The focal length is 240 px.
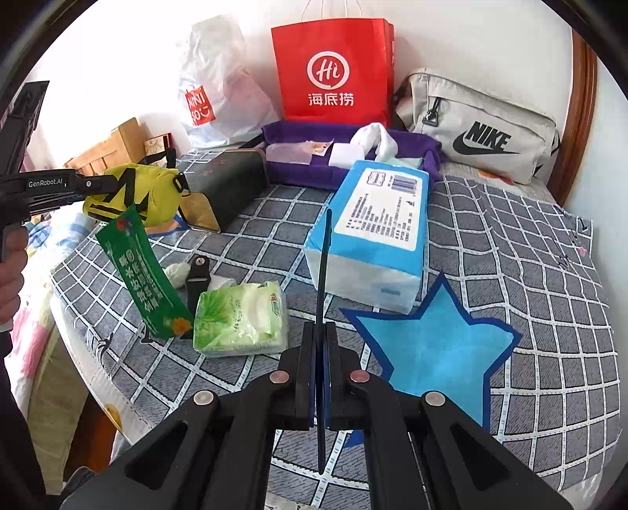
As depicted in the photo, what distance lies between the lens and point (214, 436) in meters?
0.055

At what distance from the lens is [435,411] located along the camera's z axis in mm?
58

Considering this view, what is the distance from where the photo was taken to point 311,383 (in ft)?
0.250

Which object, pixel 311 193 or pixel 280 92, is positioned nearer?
pixel 311 193

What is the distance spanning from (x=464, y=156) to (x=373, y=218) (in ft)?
1.117

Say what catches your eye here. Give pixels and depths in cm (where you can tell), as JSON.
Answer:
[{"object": "green tissue pack", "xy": [241, 320], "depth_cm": 17.2}, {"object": "blue star", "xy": [436, 345], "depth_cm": 17.0}, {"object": "thin flat black strip", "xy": [320, 301]}, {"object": "pouch", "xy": [134, 194], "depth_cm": 17.0}]

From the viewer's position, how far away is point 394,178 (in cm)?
23.0

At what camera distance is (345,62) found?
1.091 feet

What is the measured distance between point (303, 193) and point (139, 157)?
2.947ft

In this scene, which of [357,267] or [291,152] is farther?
[291,152]

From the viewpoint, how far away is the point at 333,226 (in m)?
0.189

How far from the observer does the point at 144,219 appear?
164 mm

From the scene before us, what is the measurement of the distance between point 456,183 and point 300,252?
0.915 ft

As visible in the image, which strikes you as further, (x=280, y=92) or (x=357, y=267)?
(x=280, y=92)

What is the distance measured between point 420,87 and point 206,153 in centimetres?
48.4

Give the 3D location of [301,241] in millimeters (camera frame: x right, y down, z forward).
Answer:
(-19, -27, 262)

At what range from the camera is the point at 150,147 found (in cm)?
71.5

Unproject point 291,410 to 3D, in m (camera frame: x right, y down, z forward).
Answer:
(-0.009, 0.045, 0.067)
